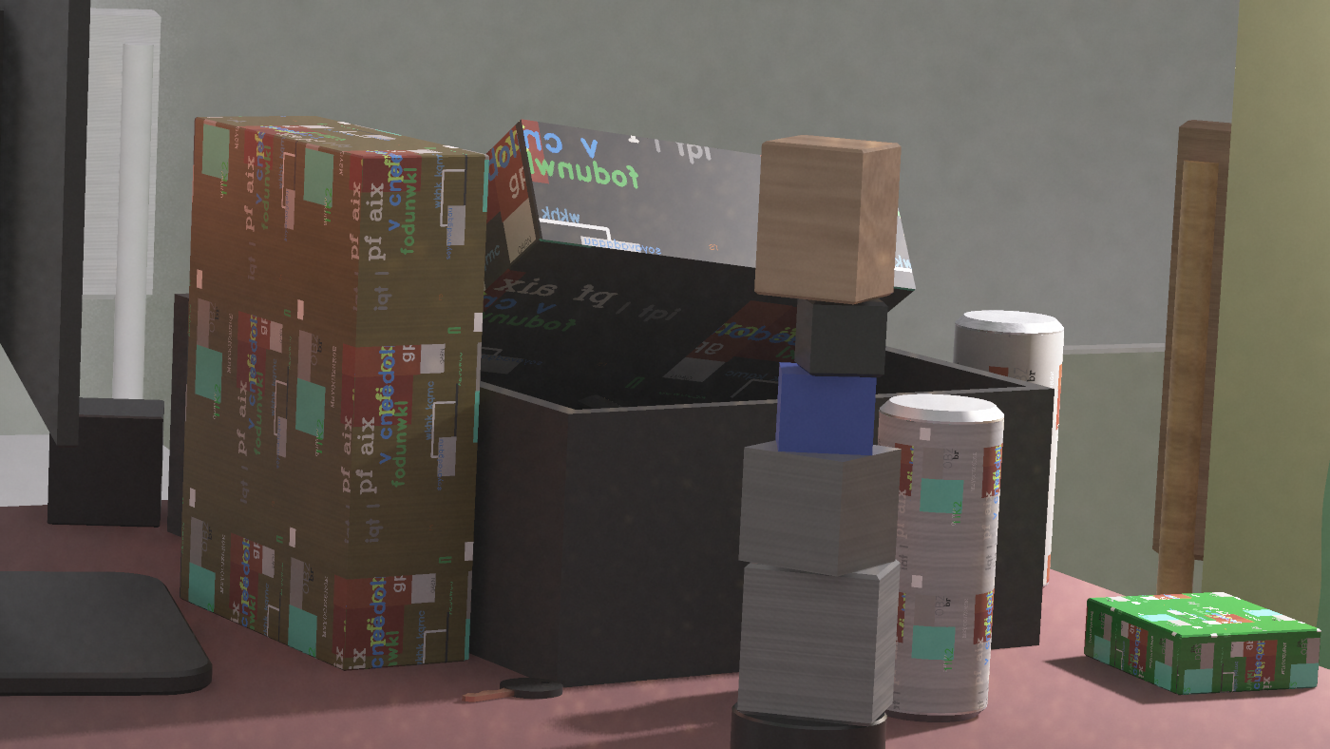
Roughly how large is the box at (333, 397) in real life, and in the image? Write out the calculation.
True size ≈ 24.8 cm
Opposite edges: (325, 662), (342, 121)
Apparent size = √((342 - 325)² + (662 - 121)²) = 541 px
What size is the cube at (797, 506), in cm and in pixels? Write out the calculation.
True size ≈ 5.7 cm
Opposite edges: (741, 504), (896, 512)
Apparent size = √((896 - 741)² + (512 - 504)²) = 155 px
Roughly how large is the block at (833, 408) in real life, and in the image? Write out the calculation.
True size ≈ 3.4 cm
Opposite edges: (777, 406), (874, 411)
Apparent size = √((874 - 777)² + (411 - 406)²) = 97 px
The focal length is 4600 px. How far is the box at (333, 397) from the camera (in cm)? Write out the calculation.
Depth = focal length · true size / apparent size = 4600 · 24.8 / 541 = 210.9 cm
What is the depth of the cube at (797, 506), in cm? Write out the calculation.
Depth = focal length · true size / apparent size = 4600 · 5.7 / 155 = 169.2 cm
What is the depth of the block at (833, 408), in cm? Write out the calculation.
Depth = focal length · true size / apparent size = 4600 · 3.4 / 97 = 161.2 cm
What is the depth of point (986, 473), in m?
1.942
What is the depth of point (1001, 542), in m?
2.104
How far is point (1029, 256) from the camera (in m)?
4.956
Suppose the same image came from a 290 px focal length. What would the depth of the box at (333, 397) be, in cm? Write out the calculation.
Depth = focal length · true size / apparent size = 290 · 24.8 / 541 = 13.3 cm
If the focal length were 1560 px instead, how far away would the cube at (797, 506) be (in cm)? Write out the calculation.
Depth = focal length · true size / apparent size = 1560 · 5.7 / 155 = 57.4 cm
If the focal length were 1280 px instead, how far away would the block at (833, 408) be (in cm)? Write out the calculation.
Depth = focal length · true size / apparent size = 1280 · 3.4 / 97 = 44.9 cm
